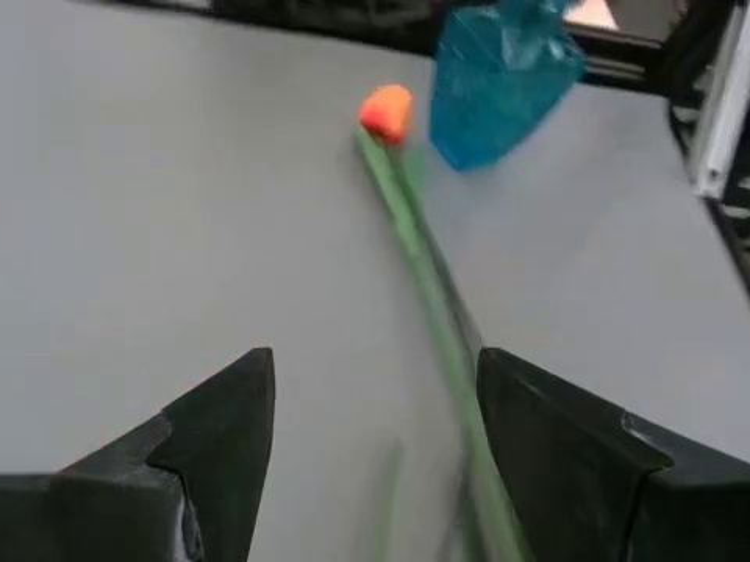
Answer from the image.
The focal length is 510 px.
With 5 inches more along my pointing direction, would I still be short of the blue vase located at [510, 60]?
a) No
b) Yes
b
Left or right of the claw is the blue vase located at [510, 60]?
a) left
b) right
b
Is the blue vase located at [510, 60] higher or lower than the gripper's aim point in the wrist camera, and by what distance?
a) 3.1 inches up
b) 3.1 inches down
a
